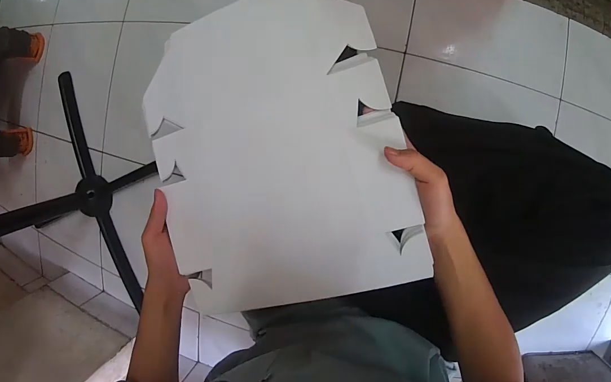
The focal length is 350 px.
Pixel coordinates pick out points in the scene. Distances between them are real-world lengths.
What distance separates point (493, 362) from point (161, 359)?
38.6 centimetres

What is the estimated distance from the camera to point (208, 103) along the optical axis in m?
0.364

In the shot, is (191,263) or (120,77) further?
(120,77)

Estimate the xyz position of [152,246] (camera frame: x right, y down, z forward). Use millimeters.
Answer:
(-175, 65, 366)

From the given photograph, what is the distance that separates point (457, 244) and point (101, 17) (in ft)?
2.689

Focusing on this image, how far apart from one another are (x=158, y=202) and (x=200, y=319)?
0.436 meters

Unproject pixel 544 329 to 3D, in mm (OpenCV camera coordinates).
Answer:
(502, 304, 563)

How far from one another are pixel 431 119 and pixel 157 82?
0.384m

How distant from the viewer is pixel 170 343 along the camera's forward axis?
0.378 metres

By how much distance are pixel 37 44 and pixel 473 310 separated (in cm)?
106.7

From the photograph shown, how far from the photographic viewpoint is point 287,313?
449 millimetres

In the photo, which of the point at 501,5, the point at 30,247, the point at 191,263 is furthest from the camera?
the point at 30,247

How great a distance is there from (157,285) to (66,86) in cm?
59.4

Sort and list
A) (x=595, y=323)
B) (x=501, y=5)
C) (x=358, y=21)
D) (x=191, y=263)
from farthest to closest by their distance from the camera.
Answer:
(x=595, y=323) > (x=501, y=5) > (x=191, y=263) > (x=358, y=21)

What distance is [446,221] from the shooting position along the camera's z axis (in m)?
0.320

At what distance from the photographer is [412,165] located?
0.989 feet

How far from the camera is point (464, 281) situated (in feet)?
1.080

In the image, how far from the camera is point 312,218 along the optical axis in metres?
0.354

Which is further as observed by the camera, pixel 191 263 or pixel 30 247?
pixel 30 247

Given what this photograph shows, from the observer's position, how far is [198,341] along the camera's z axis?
2.375ft

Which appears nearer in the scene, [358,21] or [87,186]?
[358,21]

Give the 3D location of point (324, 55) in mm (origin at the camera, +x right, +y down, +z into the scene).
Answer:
(18, -133, 322)

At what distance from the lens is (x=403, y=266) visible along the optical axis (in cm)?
34.0
